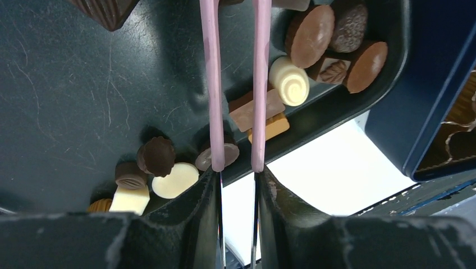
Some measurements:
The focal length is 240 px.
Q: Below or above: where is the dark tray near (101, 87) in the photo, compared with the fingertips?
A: Above
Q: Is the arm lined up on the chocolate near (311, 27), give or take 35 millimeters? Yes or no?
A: No
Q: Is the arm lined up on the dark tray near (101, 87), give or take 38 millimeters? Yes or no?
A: No
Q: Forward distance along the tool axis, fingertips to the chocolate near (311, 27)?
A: About 55 millimeters
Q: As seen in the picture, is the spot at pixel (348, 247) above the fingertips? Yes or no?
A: No
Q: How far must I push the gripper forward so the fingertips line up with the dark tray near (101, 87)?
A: About 40 millimeters
